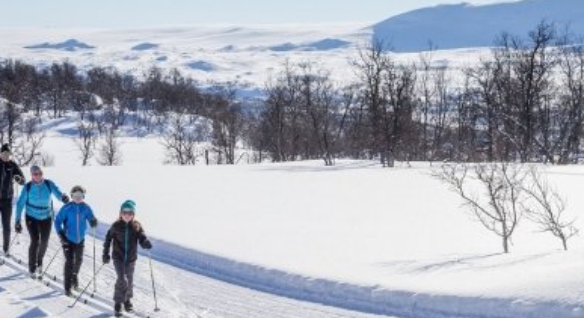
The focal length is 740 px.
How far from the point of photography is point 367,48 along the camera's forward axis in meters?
57.4

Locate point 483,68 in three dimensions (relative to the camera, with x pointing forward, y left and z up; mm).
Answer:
(64366, -16387, 7771)

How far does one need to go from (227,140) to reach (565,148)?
32.3 metres

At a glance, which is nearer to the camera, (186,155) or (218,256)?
(218,256)

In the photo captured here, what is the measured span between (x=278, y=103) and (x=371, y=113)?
16.1m

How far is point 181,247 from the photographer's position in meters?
16.2

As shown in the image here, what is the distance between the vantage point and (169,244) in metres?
16.6

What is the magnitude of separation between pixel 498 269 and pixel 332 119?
6084 cm

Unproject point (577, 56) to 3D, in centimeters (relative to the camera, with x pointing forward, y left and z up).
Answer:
(7297, -2751, 993)

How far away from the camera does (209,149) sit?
7574cm

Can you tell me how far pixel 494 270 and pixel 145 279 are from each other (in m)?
6.27

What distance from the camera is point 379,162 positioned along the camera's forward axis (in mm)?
48220

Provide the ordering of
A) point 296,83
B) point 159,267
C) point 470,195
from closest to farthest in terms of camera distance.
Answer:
1. point 159,267
2. point 470,195
3. point 296,83

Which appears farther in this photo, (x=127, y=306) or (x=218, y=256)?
(x=218, y=256)

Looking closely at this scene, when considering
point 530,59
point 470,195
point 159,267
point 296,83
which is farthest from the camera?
point 296,83

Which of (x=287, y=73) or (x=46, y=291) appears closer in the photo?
(x=46, y=291)

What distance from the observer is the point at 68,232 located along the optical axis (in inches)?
468

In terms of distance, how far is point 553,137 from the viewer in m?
72.5

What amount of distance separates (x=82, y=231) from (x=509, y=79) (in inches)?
1909

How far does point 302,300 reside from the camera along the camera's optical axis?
1236 cm

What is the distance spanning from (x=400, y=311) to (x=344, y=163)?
117 feet

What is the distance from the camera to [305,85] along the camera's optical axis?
6652 centimetres

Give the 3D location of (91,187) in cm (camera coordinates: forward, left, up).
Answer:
(2888, 791, -113)
